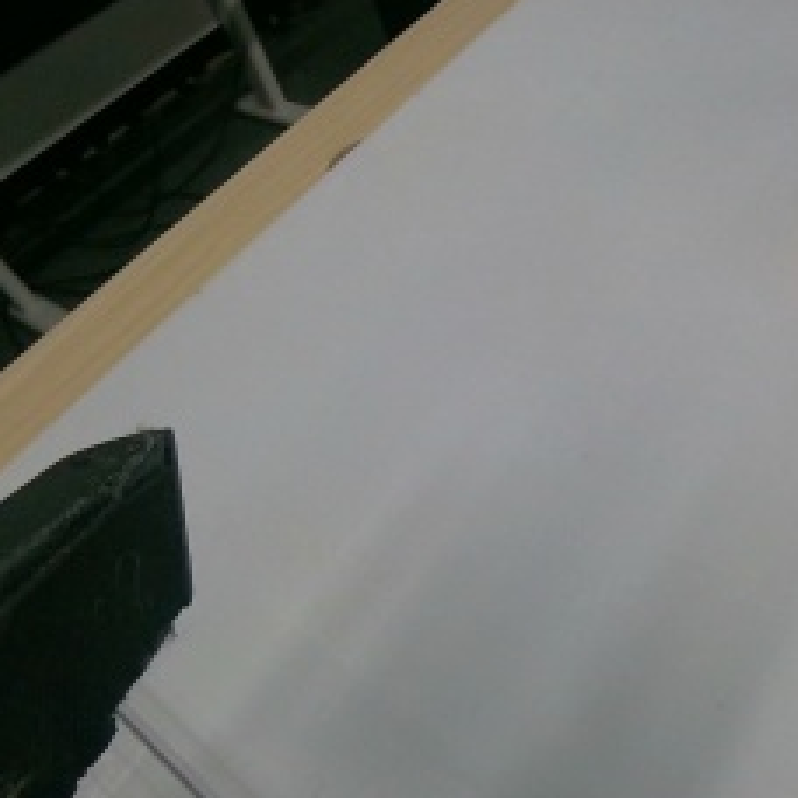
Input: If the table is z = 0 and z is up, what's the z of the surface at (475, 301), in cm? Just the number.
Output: 0.0
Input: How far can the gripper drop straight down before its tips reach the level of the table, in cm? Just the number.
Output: 16.1
